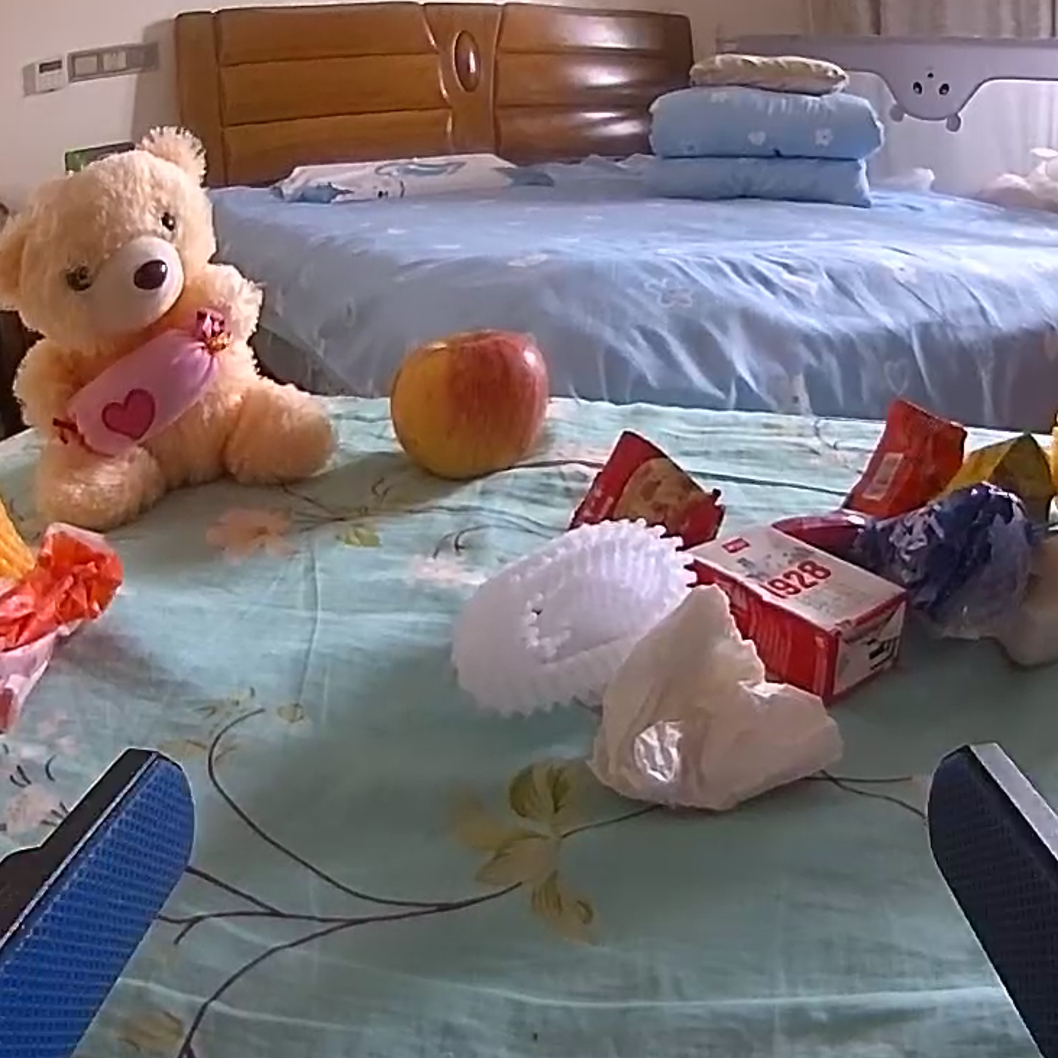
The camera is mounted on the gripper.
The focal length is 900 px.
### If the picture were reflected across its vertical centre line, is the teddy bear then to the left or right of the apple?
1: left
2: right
2: right

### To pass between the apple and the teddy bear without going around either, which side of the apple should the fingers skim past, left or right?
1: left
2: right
1: left

